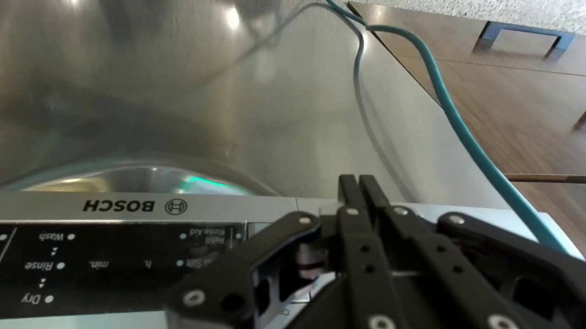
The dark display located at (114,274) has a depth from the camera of 15.6 cm.
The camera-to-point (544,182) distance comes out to 32.6 cm.
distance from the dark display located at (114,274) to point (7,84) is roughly 24.0 cm
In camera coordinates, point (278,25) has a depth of 55.2 cm.
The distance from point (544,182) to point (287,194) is 26.1 cm.
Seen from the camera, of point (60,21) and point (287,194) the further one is point (60,21).
